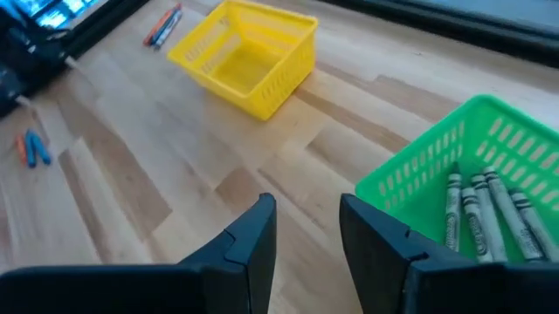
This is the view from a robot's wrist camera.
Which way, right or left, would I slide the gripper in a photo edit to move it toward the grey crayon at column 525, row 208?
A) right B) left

A

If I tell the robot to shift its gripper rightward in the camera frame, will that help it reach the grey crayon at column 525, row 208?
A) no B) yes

B

